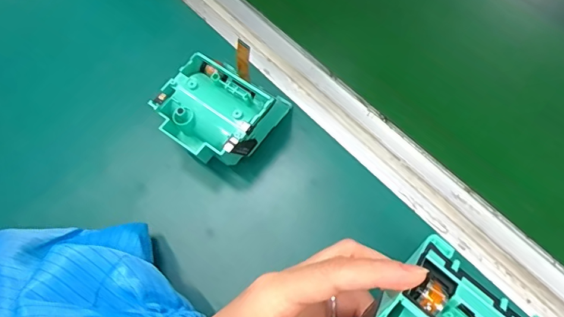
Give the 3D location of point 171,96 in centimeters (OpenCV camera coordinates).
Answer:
(-8.0, -4.6, 33.3)

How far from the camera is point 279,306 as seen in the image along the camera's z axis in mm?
211

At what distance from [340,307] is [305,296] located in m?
0.05

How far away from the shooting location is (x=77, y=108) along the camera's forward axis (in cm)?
110.6

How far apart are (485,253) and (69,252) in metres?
0.26

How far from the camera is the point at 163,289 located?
0.879 ft

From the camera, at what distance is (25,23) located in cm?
87.1

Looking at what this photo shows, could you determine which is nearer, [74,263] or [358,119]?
[74,263]

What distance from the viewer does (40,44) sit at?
3.070 feet

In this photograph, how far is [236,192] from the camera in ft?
1.16

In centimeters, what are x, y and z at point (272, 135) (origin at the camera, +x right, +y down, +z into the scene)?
(-0.6, -1.9, 35.0)

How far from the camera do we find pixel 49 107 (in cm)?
107.7

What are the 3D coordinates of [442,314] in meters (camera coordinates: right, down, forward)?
(0.073, 0.070, 0.203)

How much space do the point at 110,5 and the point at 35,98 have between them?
28.1 cm

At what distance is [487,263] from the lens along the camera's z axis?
0.30m

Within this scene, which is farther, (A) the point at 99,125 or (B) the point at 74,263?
(A) the point at 99,125

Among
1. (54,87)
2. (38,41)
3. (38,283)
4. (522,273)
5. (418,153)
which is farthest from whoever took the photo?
(54,87)

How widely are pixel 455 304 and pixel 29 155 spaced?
3.851 feet

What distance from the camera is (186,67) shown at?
34.0 centimetres

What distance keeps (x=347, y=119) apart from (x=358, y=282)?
0.17m

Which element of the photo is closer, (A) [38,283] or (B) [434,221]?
(A) [38,283]

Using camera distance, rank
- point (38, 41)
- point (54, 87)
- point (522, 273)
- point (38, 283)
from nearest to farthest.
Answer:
point (38, 283) < point (522, 273) < point (38, 41) < point (54, 87)

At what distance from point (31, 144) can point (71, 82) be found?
197 millimetres
